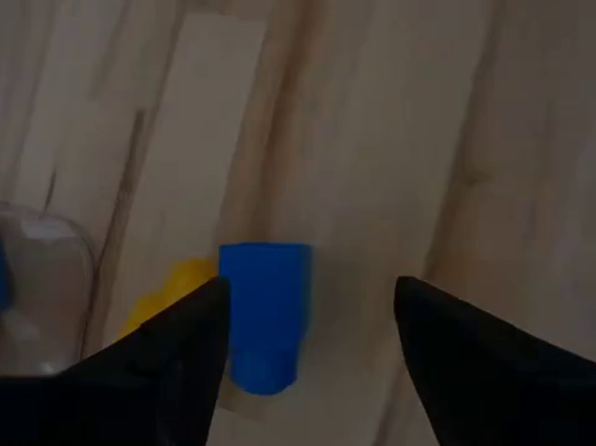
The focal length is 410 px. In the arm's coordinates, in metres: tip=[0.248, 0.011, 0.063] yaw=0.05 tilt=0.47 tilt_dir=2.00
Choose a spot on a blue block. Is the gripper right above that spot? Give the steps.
Blue block: pixel (264, 312)
Where the gripper would land: (335, 286)
Error right in the picture ≈ -0.023 m
Error up in the picture ≈ -0.008 m
Picture right, in the arm's axes = (cos(yaw), sin(yaw)) = (cos(0.05), sin(0.05)) = (0.999, 0.050)
Picture up, in the arm's axes = (-sin(yaw), cos(yaw)) = (-0.050, 0.999)
Move = error right * picture right + error up * picture up = -0.023 * (0.999, 0.050) + (-0.008) * (-0.050, 0.999) = (-0.023, -0.009) m
Target = tip + move = (0.248, 0.011) + (-0.023, -0.009) = (0.225, 0.002) m
Length of the move = sqrt((-0.023)^2 + (-0.009)^2) = 0.025 m
Lined up (within 0.02 m)? 0.025 >= 0.02, so no
